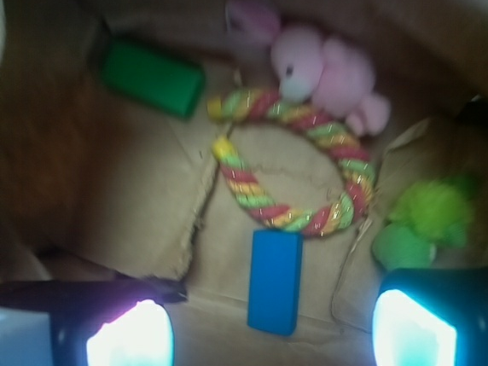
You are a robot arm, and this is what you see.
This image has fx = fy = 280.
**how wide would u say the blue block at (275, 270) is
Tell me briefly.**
3.1 centimetres or so.

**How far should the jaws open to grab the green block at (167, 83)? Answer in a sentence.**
It measures about 3.4 centimetres.

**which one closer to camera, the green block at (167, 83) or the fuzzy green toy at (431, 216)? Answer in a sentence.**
The fuzzy green toy sits closer.

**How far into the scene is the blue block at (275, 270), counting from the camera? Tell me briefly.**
Roughly 17.4 centimetres.

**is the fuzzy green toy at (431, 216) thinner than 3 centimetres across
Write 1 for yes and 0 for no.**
0

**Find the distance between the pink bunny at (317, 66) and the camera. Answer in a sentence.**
That's 15.5 centimetres.

